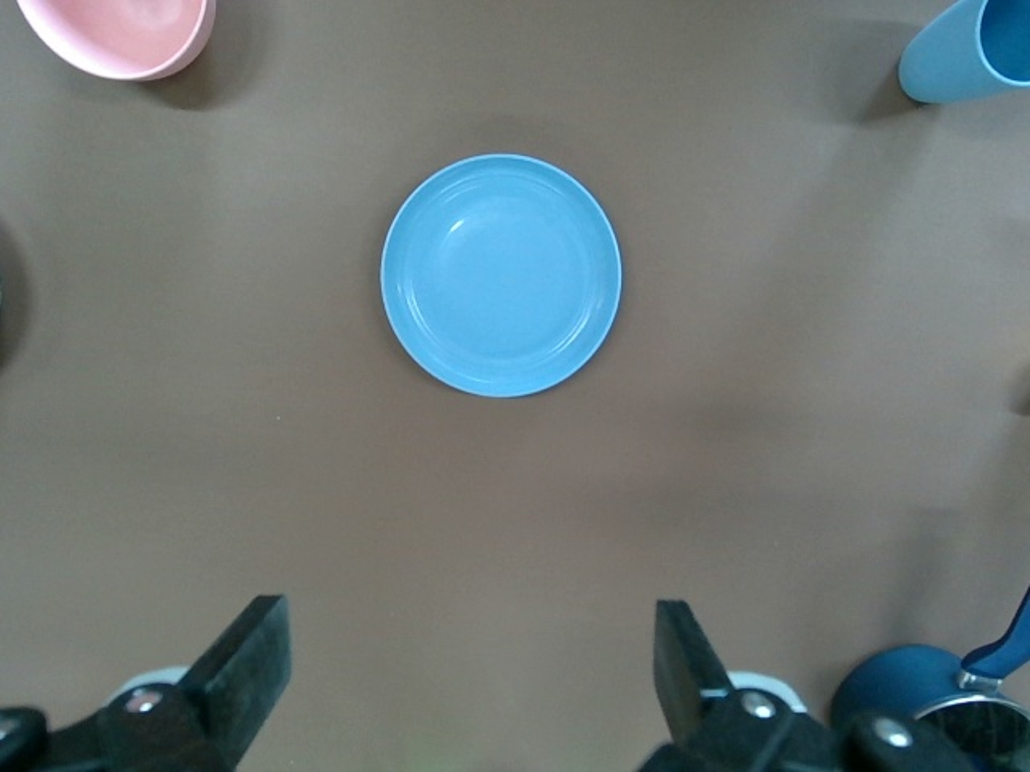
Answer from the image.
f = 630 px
Prompt: Does the blue plate @ x=502, y=269 measure less than 13 cm from side to side?
Response: no

